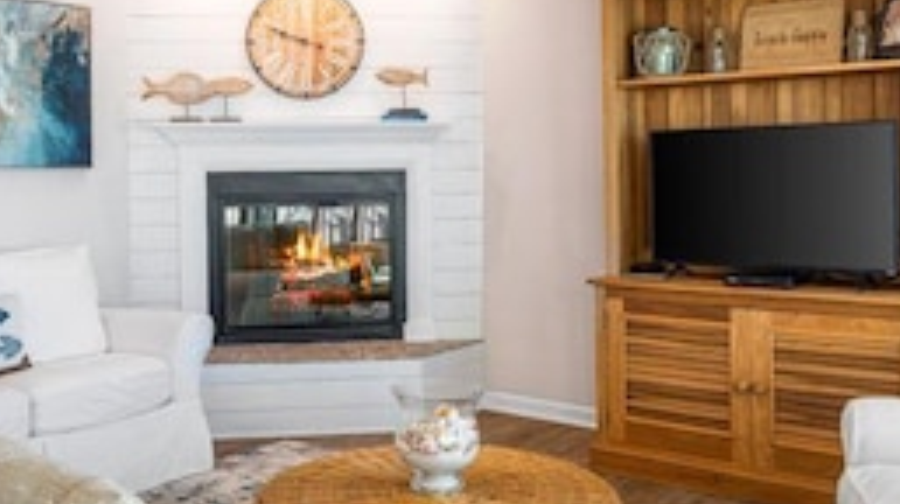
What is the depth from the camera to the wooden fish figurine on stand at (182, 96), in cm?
525.0
